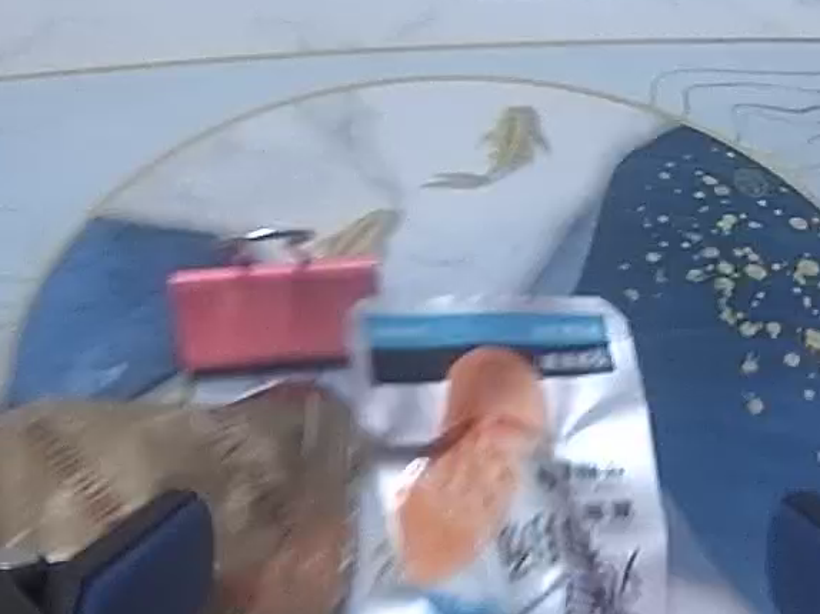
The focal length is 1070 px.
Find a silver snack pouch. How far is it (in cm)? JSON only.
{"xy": [516, 613], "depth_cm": 20.0}
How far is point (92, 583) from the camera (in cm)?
9.9
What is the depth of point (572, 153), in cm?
33.8
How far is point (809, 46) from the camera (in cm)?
39.9
